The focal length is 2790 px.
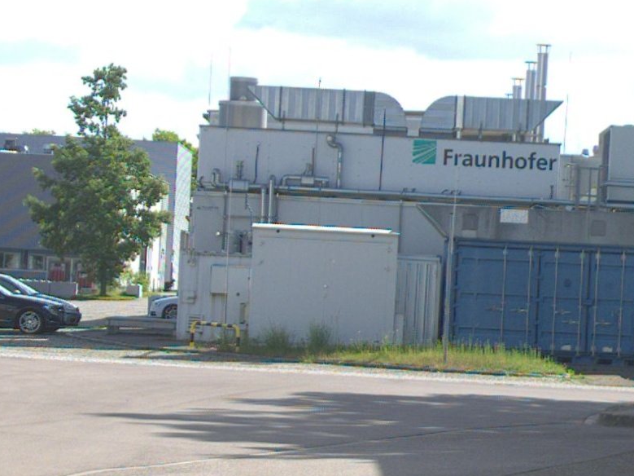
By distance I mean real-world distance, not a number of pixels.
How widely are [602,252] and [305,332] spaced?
6.81m

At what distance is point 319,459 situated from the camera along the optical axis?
2505 cm

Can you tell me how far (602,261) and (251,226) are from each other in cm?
981

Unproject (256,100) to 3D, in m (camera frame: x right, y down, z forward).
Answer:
(-1.50, -3.41, 70.12)

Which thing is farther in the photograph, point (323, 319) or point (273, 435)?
point (323, 319)

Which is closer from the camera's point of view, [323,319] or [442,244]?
[323,319]

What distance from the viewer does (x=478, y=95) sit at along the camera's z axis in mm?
66355

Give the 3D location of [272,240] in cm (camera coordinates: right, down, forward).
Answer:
(-105, 7, 6570)

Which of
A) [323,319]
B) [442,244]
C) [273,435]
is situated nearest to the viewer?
[273,435]

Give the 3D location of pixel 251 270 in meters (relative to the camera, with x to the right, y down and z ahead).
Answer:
(-1.47, 0.73, 63.13)

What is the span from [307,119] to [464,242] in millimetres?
8274

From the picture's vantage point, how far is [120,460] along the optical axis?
2391 cm

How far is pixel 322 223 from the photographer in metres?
65.8

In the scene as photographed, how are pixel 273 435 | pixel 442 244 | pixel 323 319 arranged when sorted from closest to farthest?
pixel 273 435
pixel 323 319
pixel 442 244

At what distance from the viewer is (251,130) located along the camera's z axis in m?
66.2

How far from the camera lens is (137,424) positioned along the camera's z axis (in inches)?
1116

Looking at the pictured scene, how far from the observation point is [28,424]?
27.4 m

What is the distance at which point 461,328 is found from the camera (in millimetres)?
62044

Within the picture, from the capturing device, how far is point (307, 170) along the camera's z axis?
217 feet

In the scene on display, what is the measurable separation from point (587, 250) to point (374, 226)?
461 centimetres

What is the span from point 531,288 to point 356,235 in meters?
3.94

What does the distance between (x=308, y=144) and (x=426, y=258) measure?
18.4ft

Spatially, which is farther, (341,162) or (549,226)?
(341,162)
